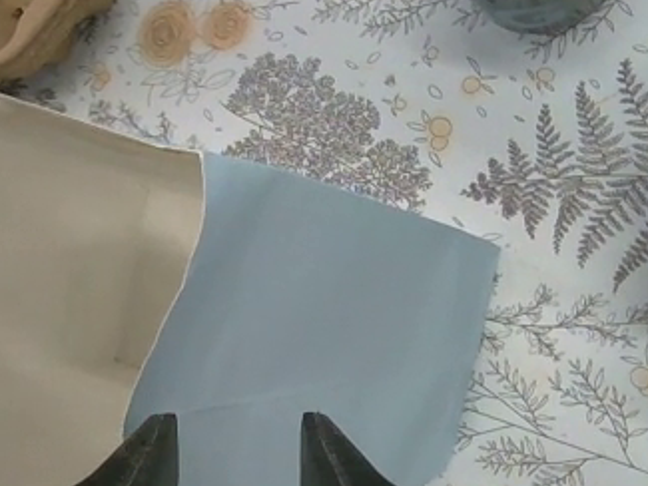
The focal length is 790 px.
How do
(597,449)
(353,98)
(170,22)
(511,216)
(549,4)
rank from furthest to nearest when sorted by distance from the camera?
(170,22), (353,98), (511,216), (597,449), (549,4)

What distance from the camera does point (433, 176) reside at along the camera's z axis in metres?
0.400

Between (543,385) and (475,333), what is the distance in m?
0.039

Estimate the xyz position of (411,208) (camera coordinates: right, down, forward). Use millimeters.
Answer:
(43, -17, 403)

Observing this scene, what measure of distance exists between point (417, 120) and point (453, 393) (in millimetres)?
138

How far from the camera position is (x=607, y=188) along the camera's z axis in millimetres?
369

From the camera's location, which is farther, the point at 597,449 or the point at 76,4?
the point at 76,4

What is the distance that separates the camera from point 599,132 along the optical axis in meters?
0.373

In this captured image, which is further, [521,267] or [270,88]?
[270,88]

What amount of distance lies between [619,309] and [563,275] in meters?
0.028

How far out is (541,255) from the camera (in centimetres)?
37.6

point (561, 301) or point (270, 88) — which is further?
point (270, 88)

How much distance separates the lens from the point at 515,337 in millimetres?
377

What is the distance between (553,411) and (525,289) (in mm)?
58

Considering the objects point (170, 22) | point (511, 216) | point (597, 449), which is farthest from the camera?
point (170, 22)

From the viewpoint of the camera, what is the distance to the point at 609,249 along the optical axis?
0.365m

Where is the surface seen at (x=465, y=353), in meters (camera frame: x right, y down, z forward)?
(0.065, 0.052, 0.368)

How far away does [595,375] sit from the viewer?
36.1 cm

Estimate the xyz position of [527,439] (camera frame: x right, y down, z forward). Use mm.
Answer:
(95, 92, 369)

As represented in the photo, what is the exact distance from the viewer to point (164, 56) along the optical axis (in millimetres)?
472

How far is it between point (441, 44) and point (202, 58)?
139 mm

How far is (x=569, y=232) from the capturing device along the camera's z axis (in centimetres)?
37.3

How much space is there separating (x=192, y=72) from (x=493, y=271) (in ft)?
0.688
